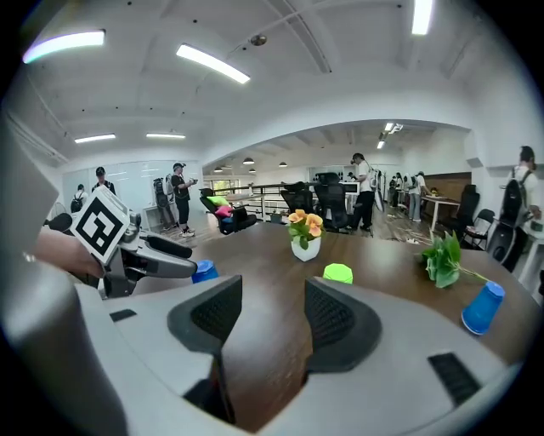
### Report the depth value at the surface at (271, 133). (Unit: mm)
2804mm

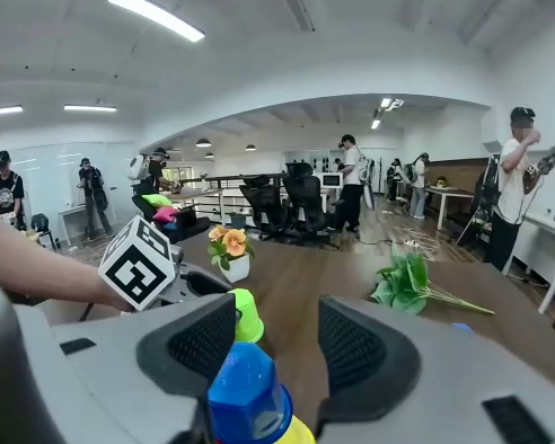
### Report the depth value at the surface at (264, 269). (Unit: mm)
481mm

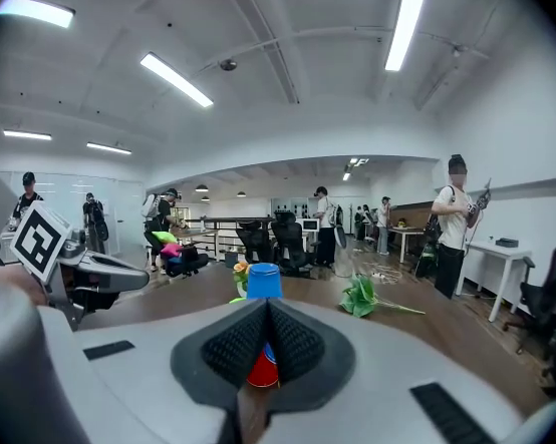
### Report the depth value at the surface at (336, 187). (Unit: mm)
5368mm

